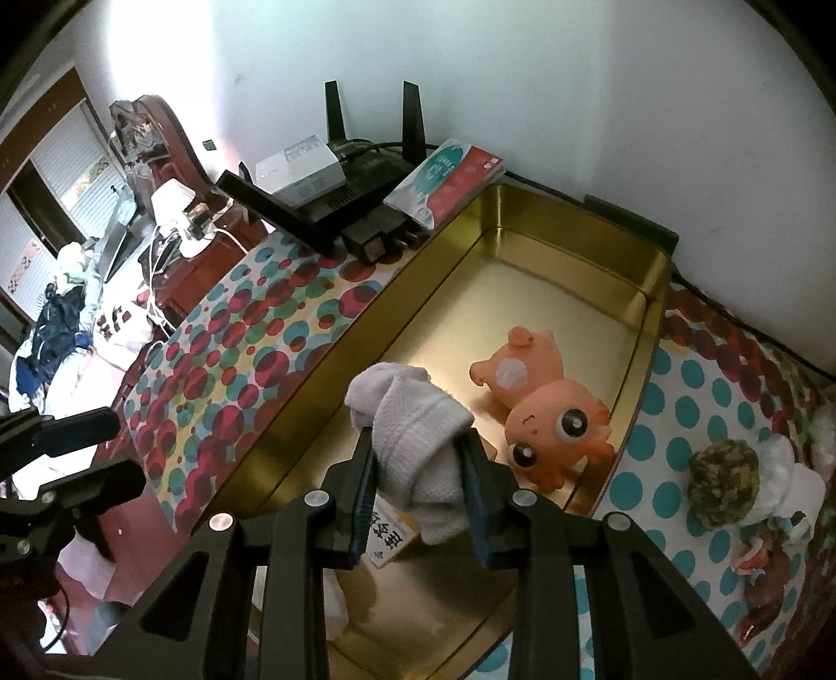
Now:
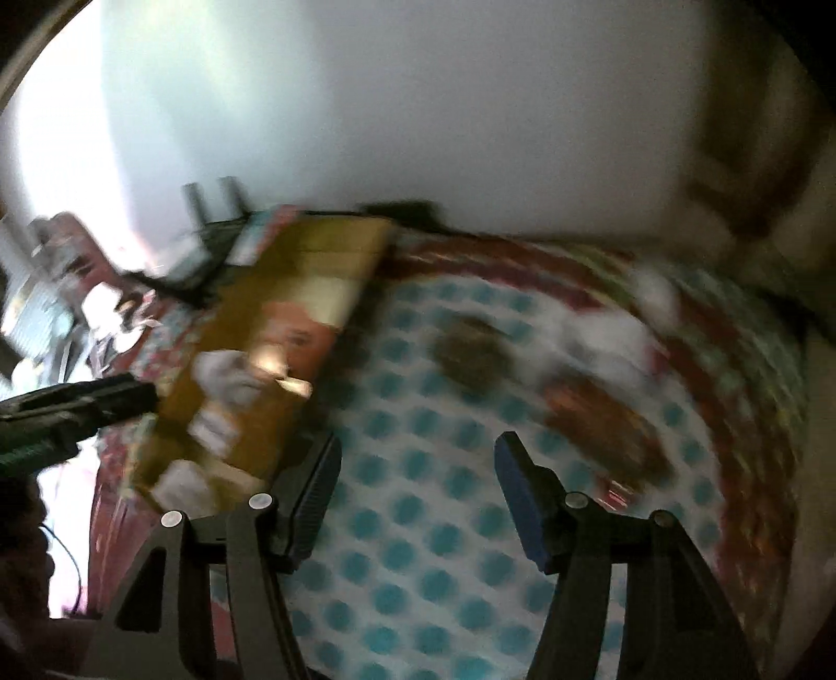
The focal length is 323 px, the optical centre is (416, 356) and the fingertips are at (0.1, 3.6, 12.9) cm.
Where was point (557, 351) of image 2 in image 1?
[779, 502]
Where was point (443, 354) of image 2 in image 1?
[705, 475]
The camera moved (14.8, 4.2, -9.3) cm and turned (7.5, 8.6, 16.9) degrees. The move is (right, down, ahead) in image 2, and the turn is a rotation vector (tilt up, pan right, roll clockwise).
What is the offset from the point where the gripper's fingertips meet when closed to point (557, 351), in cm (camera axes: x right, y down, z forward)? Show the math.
Same point in image 1: (779, 502)
Lens distortion: too large to triangulate
Depth by eye ≈ 20.9 cm
Right of the camera ≈ 9.8 cm
Down from the camera ≈ -0.3 cm
Offset = (right, down, depth) - fingertips = (9.8, -0.3, 20.9) - (0.1, 3.6, 12.9) = (9.7, -3.9, 8.0) cm
Is that point where the fingertips would close? no
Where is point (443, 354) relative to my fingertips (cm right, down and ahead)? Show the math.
Same point in image 1: (705, 475)
Lens distortion: too large to triangulate
Depth by eye ≈ 21.9 cm
Right of the camera = (x - centre x) × depth / focal length = (443 - 416) × 21.9 / 323 = 1.8 cm
Down from the camera = (y - centre y) × depth / focal length = (354 - 356) × 21.9 / 323 = -0.1 cm
Offset = (right, down, depth) - fingertips = (1.8, -0.1, 21.9) - (0.1, 3.6, 12.9) = (1.7, -3.7, 9.0) cm
Is that point where the fingertips would close? no
